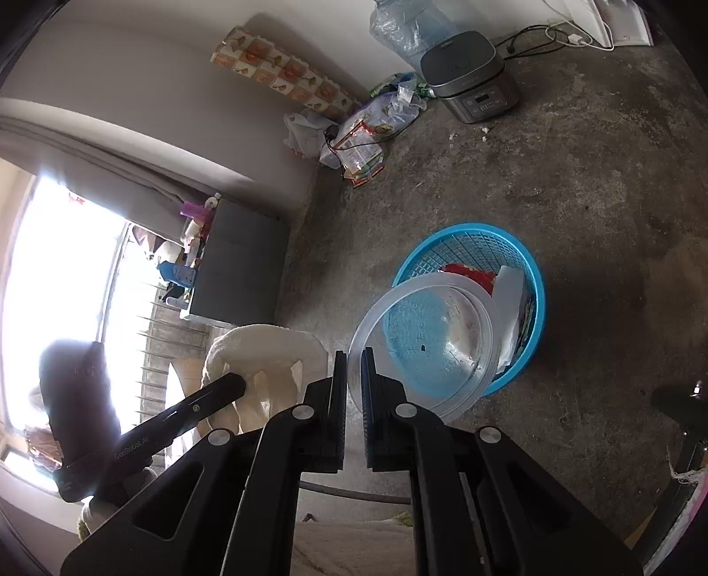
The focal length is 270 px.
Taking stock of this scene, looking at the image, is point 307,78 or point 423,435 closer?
point 423,435

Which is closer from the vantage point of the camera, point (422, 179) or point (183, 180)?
point (422, 179)

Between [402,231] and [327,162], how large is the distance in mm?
606

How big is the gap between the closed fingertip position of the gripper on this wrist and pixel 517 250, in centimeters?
28.7

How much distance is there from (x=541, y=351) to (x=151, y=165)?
172.3cm

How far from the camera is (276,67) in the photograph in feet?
2.799

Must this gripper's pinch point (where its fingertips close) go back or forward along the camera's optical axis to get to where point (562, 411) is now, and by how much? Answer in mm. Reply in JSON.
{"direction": "forward", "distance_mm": 213}

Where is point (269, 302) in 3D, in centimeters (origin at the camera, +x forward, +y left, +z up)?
(125.7, 39.0, -4.3)

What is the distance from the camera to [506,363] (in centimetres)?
33.4

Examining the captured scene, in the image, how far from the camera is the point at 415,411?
0.075m

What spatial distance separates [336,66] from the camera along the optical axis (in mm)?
981

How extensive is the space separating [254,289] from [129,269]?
161.8 cm

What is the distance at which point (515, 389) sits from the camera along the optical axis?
428mm

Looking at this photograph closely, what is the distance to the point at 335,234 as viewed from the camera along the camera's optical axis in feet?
3.410

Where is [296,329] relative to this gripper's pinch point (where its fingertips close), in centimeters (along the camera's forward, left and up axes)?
(95.6, 22.5, -11.0)

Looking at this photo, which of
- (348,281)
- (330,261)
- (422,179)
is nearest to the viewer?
(422,179)

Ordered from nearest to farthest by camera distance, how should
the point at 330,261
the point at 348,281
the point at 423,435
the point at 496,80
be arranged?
the point at 423,435 < the point at 496,80 < the point at 348,281 < the point at 330,261

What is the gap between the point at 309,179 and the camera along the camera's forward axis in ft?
4.255

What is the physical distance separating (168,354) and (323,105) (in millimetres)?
2332

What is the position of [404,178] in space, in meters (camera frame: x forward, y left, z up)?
(0.823, -0.172, 0.374)

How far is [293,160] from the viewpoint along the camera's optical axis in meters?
1.230

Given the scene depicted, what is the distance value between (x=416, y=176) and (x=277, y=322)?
86.4 cm

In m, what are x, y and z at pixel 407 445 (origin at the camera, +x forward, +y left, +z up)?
(0.066, -0.016, -0.042)

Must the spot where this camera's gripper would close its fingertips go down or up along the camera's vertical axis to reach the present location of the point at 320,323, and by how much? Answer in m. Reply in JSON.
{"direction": "down", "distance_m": 0.072}

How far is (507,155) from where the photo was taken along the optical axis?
0.548 m

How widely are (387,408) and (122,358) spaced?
8.816ft

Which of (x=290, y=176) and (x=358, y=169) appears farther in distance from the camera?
(x=290, y=176)
